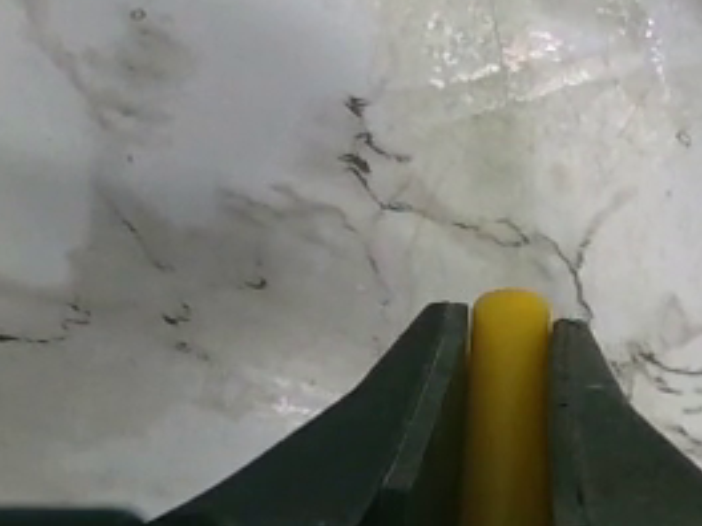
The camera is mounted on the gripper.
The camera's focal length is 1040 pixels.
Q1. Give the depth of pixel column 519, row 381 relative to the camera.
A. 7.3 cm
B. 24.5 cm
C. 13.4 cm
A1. C. 13.4 cm

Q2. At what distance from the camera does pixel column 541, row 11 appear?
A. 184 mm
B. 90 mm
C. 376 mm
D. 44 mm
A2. A. 184 mm

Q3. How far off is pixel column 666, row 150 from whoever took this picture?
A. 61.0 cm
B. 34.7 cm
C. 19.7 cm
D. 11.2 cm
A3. C. 19.7 cm

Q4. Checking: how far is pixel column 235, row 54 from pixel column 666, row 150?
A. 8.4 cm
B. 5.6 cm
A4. A. 8.4 cm

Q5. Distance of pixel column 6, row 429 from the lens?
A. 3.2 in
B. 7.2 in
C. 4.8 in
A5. B. 7.2 in

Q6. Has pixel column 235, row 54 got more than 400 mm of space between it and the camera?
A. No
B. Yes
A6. A. No

